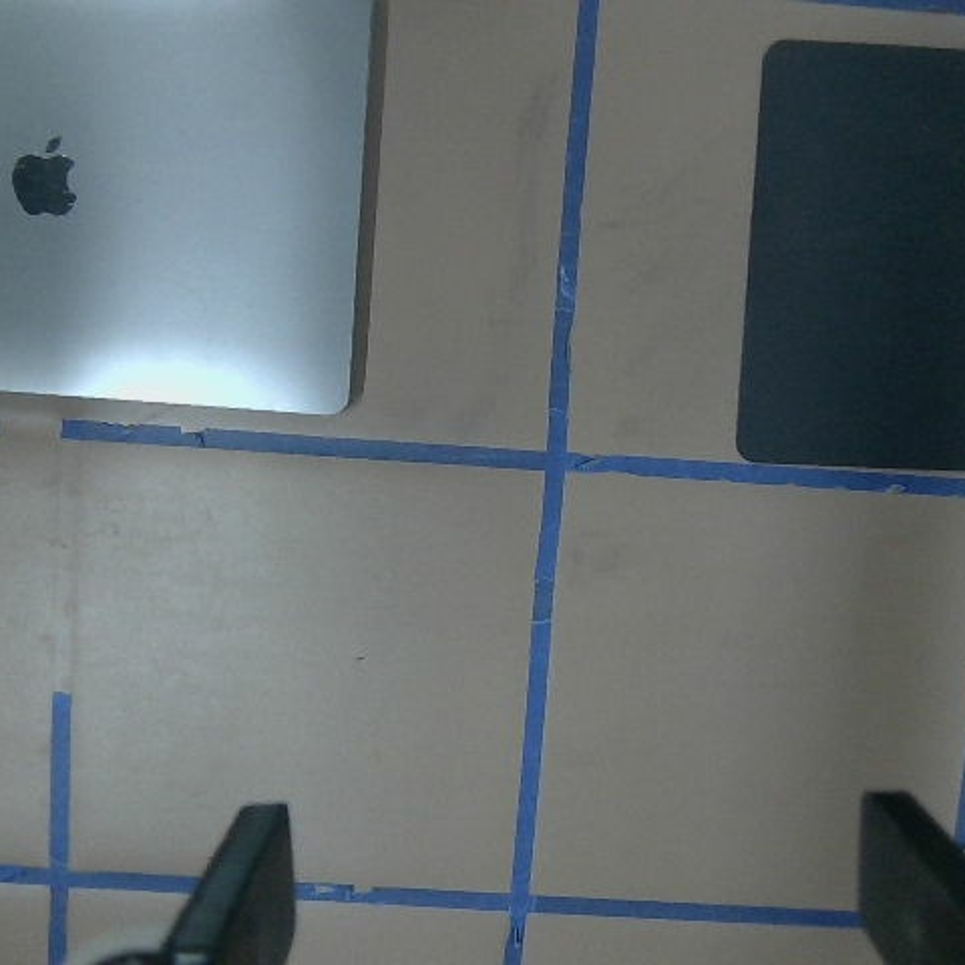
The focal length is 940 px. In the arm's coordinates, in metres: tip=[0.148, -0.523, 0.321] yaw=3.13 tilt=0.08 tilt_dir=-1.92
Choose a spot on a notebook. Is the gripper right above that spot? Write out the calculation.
Notebook: at (153, 202)
Spot straight below the gripper: (510, 571)
Gap right in the image ≈ -0.169 m
Gap up in the image ≈ 0.186 m
Image right, in the arm's axes = (cos(yaw), sin(yaw)) = (cos(3.13), sin(3.13)) = (-1.000, 0.012)
Image up, in the arm's axes = (-sin(yaw), cos(yaw)) = (-0.012, -1.000)
Move = gap right × image right + gap up × image up = -0.169 × (-1.000, 0.012) + 0.186 × (-0.012, -1.000) = (0.167, -0.188) m
Target = tip + move = (0.148, -0.523) + (0.167, -0.188) = (0.315, -0.711) m
Distance to move = √(0.167² + (-0.188)²) = 0.251 m
Lined up (within 0.02 m)? 0.251 ≥ 0.02, so no
